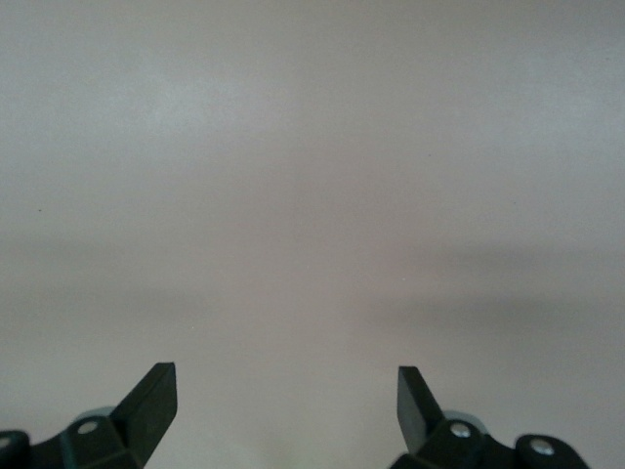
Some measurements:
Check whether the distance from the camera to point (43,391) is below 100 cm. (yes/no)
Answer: Yes
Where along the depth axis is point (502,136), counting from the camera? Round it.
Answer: About 48 cm
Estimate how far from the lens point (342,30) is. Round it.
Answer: About 47 cm
